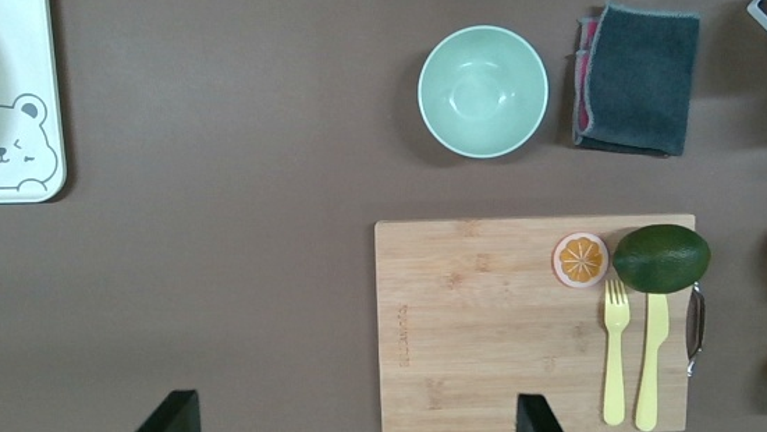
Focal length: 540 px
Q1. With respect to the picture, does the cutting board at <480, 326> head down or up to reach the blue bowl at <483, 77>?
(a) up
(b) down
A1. (a) up

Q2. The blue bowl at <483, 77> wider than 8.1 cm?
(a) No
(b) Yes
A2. (b) Yes

